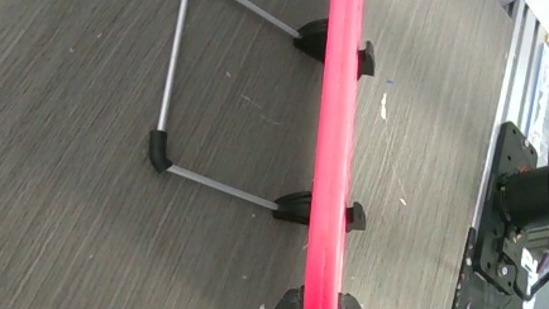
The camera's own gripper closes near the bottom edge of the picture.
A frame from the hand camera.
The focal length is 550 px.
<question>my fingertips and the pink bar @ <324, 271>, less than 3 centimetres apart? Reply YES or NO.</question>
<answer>NO.</answer>
